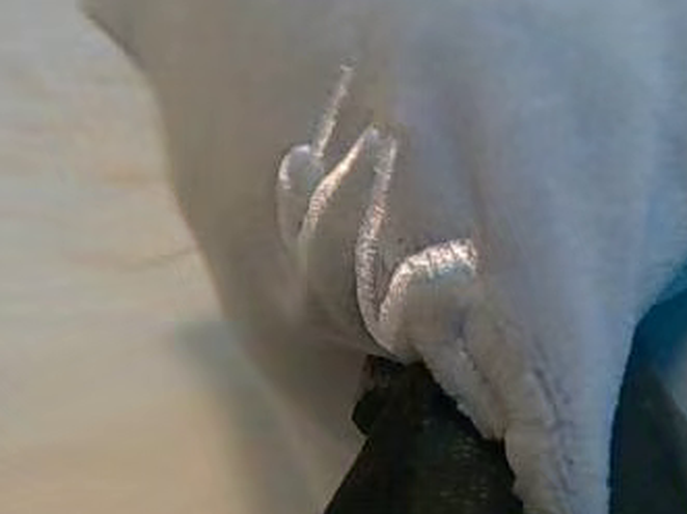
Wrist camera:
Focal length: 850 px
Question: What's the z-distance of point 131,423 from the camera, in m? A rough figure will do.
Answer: 0.41 m

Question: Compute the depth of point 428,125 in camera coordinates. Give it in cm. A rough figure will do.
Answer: 8 cm

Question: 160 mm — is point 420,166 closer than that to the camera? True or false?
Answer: True

